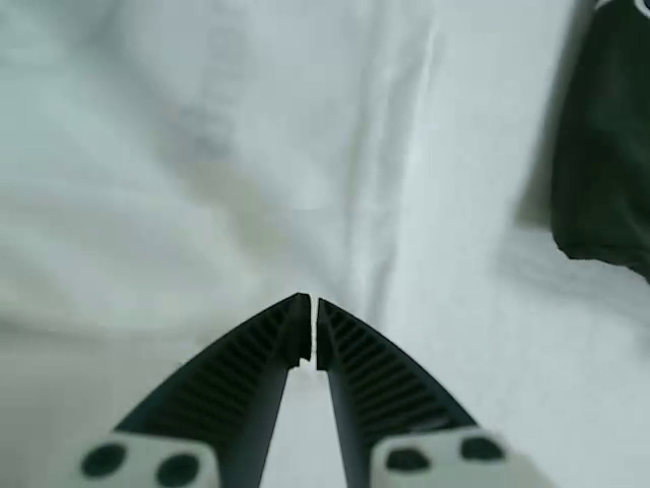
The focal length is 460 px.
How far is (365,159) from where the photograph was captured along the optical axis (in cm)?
17.8

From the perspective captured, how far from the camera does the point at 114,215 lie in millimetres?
168

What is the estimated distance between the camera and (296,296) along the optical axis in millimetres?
132

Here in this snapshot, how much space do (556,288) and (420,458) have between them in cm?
13.6

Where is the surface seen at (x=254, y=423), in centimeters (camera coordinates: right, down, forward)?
(-1.6, 3.6, 9.2)

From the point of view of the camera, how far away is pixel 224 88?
0.17 metres

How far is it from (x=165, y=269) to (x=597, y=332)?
0.17 meters

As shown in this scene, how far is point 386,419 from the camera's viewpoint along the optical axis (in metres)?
0.09

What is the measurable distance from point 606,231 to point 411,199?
68 mm

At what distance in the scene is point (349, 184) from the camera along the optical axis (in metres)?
0.18

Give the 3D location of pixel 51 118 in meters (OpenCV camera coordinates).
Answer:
(-0.102, -0.045, 0.166)

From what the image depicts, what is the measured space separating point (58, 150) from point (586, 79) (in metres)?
0.20

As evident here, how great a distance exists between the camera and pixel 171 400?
8.9cm

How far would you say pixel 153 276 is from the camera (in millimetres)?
170

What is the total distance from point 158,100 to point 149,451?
13.4 centimetres

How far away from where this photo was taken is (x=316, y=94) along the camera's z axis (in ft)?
0.58

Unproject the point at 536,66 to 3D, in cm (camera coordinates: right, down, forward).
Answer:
(8.2, -7.2, 18.6)

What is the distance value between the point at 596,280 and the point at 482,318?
50mm
